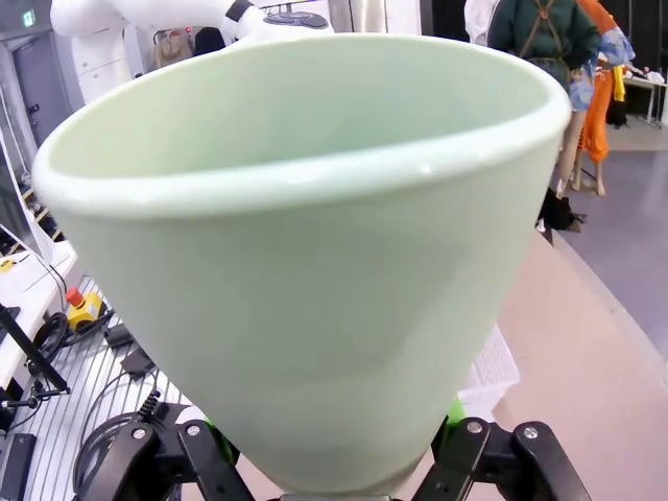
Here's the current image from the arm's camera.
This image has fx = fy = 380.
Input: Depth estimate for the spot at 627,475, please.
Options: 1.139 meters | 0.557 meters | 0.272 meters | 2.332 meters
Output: 0.272 meters
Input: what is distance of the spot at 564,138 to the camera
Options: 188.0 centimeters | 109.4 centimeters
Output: 188.0 centimeters
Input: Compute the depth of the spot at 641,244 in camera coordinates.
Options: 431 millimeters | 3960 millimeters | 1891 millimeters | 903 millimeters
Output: 1891 millimeters
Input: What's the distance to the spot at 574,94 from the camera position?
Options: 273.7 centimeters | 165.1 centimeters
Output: 165.1 centimeters
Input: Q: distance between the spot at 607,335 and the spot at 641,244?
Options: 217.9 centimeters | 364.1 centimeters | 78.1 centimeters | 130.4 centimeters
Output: 217.9 centimeters
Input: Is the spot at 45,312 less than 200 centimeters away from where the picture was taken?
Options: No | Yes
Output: Yes
